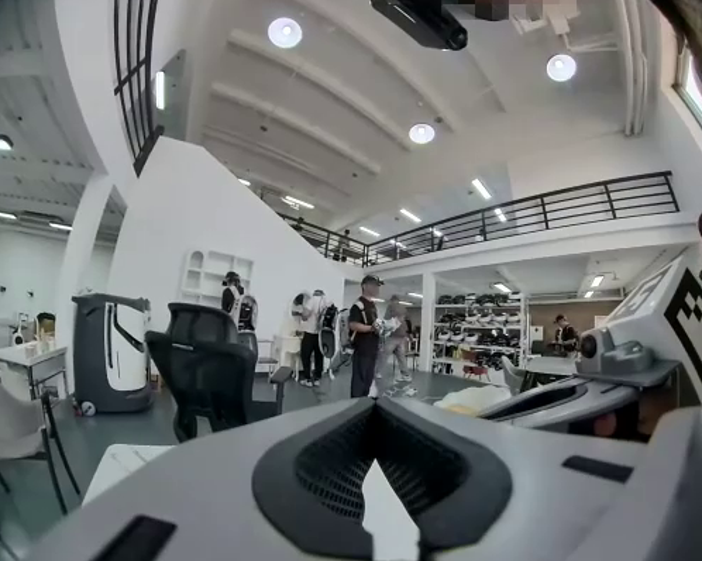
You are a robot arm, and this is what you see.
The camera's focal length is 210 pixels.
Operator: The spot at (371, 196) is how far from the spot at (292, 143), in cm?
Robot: 297.8 cm
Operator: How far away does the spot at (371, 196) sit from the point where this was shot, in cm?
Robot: 696.3 cm
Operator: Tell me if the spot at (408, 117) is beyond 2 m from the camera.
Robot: yes
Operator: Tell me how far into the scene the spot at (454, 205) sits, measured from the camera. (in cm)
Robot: 649.4 cm
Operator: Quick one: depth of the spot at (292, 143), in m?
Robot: 5.501 m
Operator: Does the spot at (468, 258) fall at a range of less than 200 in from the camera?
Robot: yes
